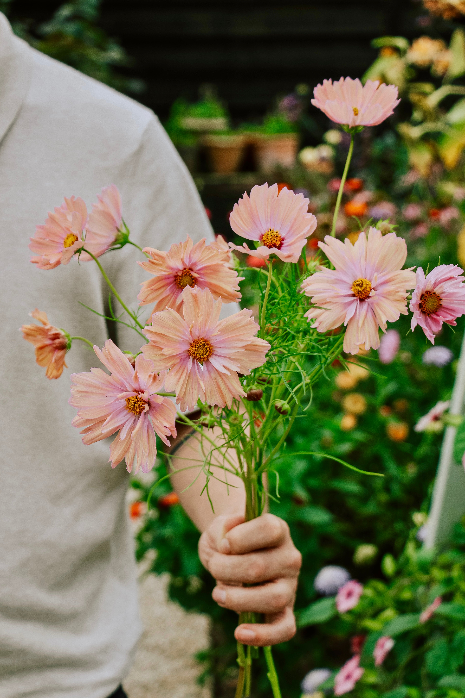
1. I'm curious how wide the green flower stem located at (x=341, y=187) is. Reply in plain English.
The green flower stem located at (x=341, y=187) is approximately 0.3 cm in width.
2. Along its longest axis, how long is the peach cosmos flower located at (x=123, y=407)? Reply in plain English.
A ruler laid along the peach cosmos flower located at (x=123, y=407) would read about 8.1 cm.
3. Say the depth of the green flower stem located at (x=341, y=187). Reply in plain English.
The green flower stem located at (x=341, y=187) lies at roughly 58.2 cm from the camera.
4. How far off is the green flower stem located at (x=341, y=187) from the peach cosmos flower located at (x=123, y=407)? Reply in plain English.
Straight-line distance, the peach cosmos flower located at (x=123, y=407) to the green flower stem located at (x=341, y=187): 19.8 cm.
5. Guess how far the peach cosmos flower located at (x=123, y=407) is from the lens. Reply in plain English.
In this image, the depth of the peach cosmos flower located at (x=123, y=407) is roughly 55.6 cm.
